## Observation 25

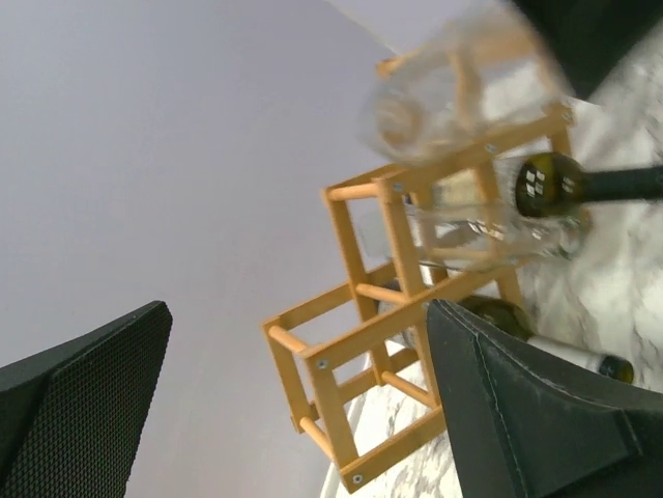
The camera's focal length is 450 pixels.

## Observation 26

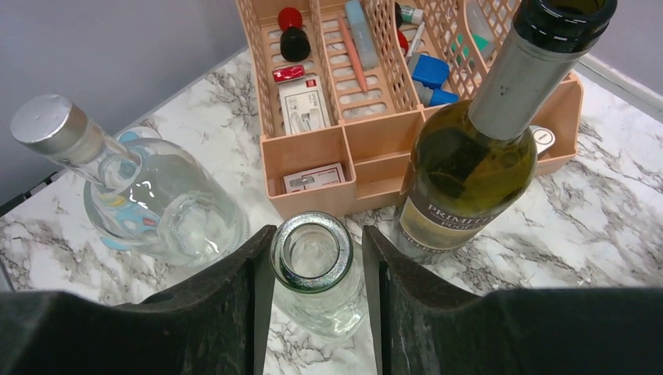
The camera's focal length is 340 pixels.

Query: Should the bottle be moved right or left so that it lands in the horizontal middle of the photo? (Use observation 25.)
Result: left
